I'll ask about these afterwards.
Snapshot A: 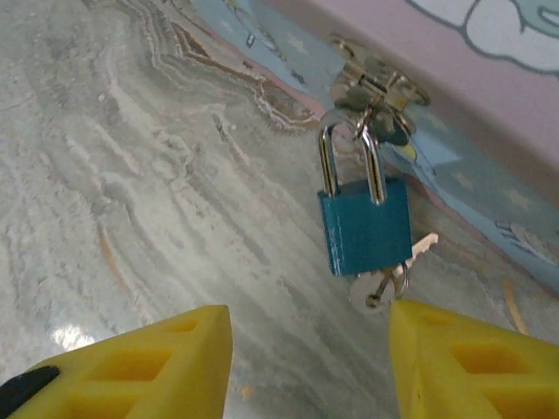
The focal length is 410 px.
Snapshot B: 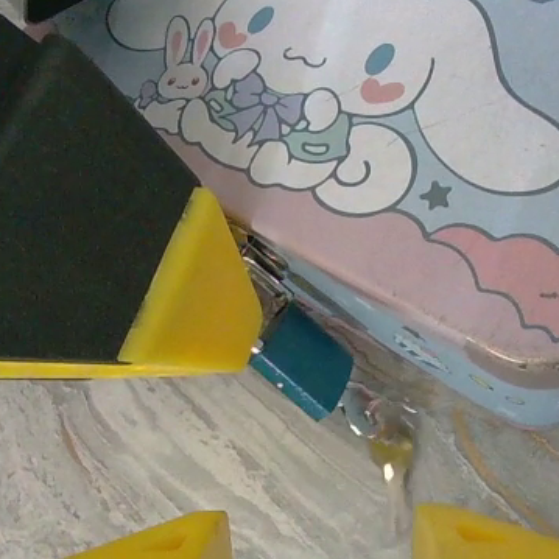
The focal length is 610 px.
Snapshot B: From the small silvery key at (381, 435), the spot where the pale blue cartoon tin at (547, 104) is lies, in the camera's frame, 0.023 m right, 0.074 m up and 0.066 m back.
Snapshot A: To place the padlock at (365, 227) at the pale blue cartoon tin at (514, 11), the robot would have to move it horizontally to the right in the image.
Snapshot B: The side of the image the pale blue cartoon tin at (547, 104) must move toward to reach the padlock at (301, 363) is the left.
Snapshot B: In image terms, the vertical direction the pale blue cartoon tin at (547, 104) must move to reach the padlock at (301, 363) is down.
